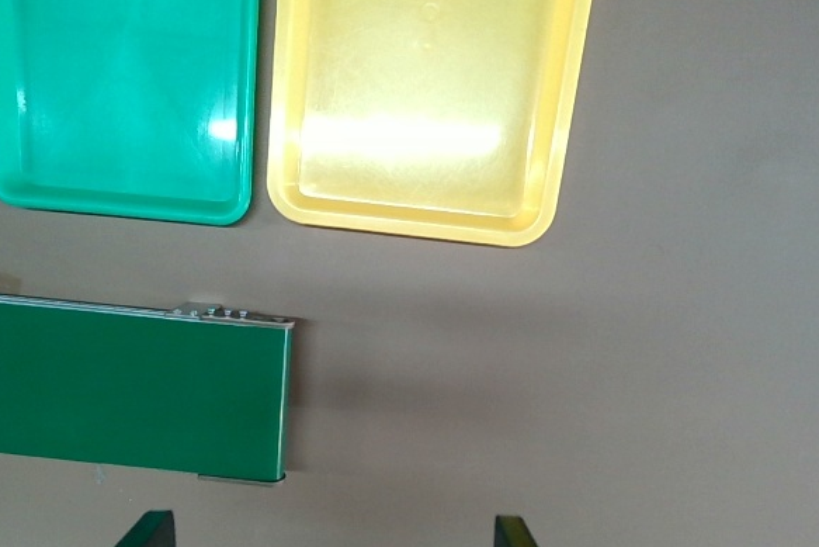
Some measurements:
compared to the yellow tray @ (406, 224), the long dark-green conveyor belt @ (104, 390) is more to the left in this shot.
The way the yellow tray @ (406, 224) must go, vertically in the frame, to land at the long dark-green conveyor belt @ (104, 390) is down.
